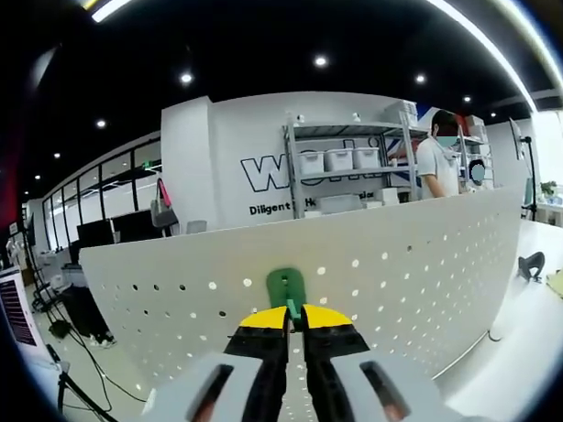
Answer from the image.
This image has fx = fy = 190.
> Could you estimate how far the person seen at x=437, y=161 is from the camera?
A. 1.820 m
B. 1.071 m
B
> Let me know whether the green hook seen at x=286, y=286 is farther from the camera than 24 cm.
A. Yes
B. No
B
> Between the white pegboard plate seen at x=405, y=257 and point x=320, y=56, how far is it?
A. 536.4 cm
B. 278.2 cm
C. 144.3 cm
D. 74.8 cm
B
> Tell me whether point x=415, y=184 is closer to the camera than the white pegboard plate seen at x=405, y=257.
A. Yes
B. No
B
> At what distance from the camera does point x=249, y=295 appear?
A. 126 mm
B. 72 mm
A
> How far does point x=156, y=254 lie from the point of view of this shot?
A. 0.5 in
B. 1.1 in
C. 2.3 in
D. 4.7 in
D
